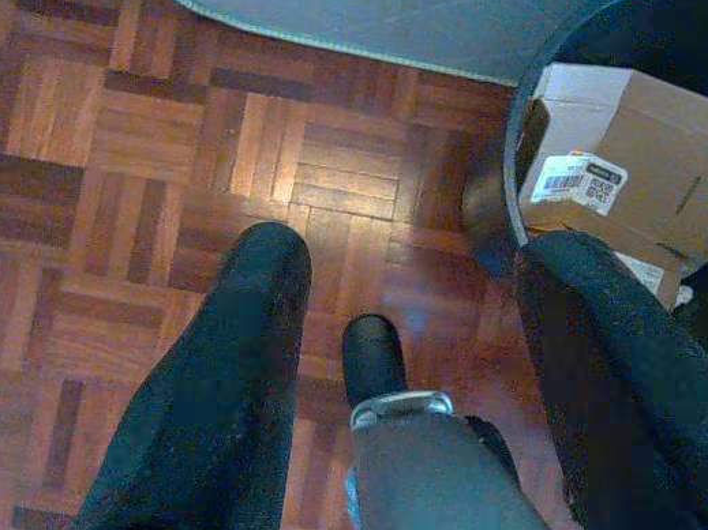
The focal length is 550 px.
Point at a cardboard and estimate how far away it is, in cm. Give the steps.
Position in the image: (686, 149)
Endpoints: (625, 228), (670, 84)
Size in the image = √((670 − 625)² + (228 − 84)²) = 151 px
Actual size ≈ 14.0 cm
Distance = focal length × actual size ÷ size in the image = 550 × 14.0 ÷ 151 = 51.0 cm
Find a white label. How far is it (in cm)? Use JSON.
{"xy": [583, 179], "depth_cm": 54.6}
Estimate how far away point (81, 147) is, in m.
0.662
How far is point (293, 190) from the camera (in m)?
0.669
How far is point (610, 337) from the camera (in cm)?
7.0
